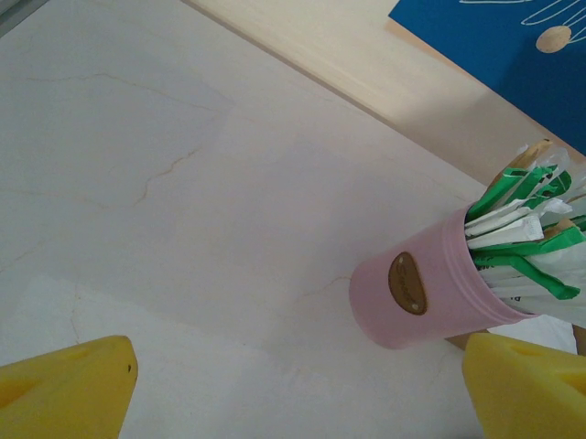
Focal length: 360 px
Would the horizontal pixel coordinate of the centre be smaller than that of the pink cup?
yes

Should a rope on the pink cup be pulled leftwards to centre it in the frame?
yes

